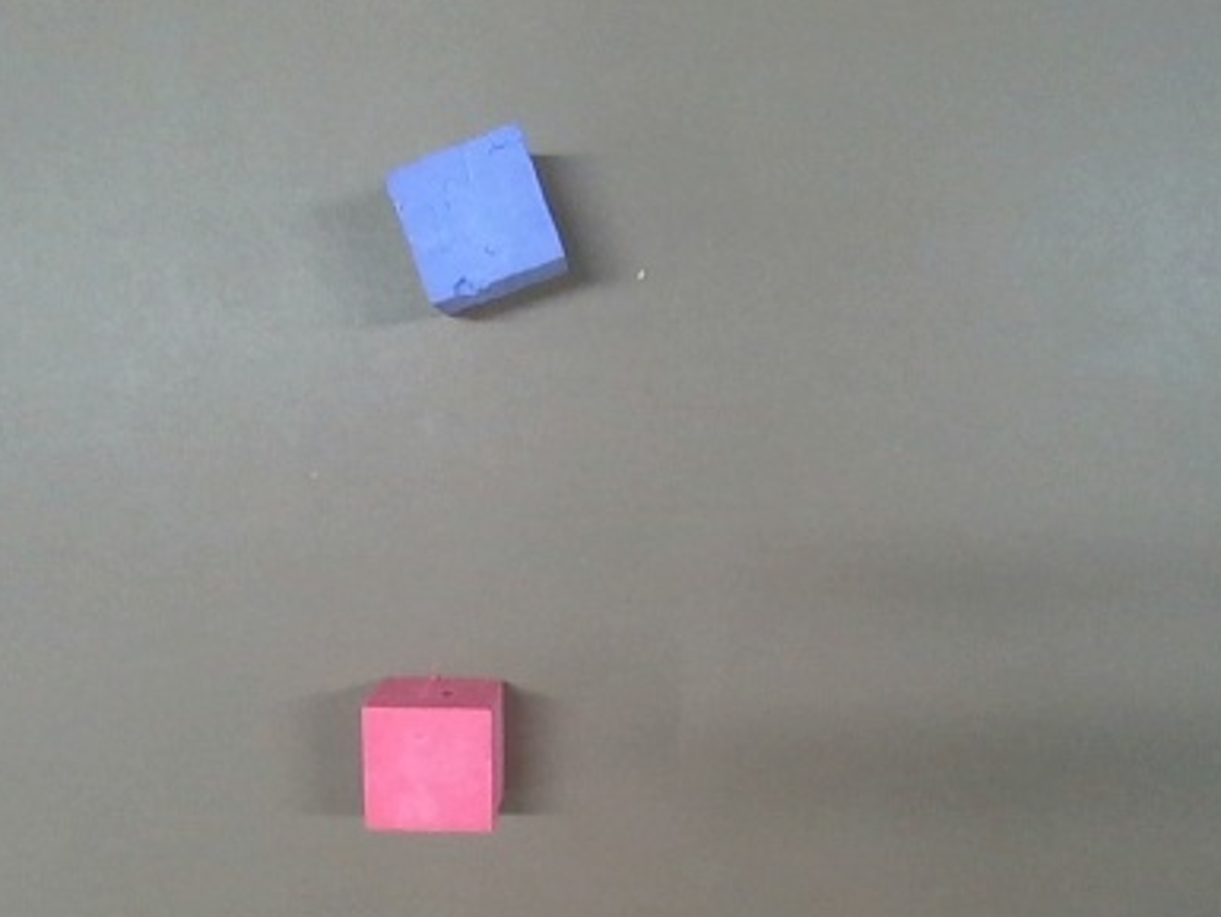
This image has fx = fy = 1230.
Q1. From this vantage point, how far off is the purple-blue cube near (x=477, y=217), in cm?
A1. 51.9 centimetres

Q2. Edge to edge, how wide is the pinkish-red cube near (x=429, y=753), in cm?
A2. 6.5 centimetres

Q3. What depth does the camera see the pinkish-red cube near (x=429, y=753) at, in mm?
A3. 562 millimetres

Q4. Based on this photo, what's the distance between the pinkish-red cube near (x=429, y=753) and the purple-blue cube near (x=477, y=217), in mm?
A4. 236 millimetres

